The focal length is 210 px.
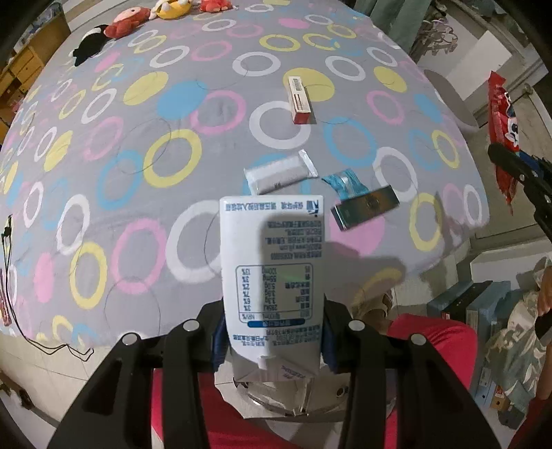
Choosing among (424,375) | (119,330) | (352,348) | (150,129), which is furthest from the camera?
(150,129)

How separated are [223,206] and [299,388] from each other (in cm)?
84.3

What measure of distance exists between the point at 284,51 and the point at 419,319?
0.80m

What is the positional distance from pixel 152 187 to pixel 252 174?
0.511 ft

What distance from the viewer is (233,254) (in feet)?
0.25

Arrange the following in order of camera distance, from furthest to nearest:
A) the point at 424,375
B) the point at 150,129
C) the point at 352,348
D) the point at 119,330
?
the point at 150,129
the point at 119,330
the point at 352,348
the point at 424,375

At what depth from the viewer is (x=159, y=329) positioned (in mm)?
245

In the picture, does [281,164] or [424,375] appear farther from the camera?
[281,164]

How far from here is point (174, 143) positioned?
0.982ft

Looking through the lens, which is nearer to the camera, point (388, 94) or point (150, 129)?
point (150, 129)

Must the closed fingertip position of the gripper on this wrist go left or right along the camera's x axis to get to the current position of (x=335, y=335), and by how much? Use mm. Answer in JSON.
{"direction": "right", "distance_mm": 24}

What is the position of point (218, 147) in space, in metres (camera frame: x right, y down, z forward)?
(-0.088, -0.133, 0.306)

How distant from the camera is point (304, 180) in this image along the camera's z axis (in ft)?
1.01

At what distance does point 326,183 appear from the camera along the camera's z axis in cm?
31.1

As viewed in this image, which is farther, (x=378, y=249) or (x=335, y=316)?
(x=378, y=249)

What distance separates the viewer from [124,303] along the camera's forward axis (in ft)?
0.79

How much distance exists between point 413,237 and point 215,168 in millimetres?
345

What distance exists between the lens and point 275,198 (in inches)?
3.01

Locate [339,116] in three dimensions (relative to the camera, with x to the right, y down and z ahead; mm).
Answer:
(123, -217, 343)

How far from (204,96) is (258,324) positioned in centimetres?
40.1

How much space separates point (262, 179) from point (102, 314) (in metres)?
0.33

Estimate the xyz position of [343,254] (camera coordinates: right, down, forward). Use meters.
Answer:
(0.099, 0.032, 0.290)

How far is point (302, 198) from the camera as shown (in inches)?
3.04

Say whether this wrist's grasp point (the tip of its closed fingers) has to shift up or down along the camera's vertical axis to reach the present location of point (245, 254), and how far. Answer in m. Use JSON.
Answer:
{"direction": "up", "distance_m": 0.027}

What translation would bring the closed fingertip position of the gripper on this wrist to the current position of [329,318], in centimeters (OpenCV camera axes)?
(2.3, 0.1, -4.8)

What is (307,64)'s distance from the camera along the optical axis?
36.9cm

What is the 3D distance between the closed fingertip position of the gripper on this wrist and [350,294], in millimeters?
204
